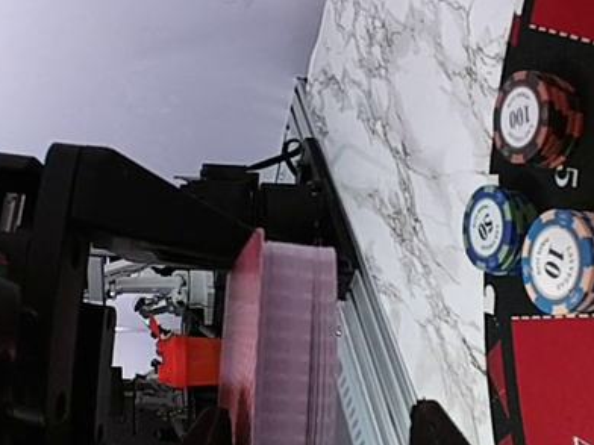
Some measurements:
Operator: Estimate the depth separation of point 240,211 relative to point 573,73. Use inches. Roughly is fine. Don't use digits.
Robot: Eleven inches
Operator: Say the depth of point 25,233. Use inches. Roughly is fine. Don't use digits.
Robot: Five inches
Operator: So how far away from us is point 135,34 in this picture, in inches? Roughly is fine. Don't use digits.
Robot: Twenty-three inches
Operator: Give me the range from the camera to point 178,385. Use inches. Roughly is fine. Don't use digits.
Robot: Thirty-three inches
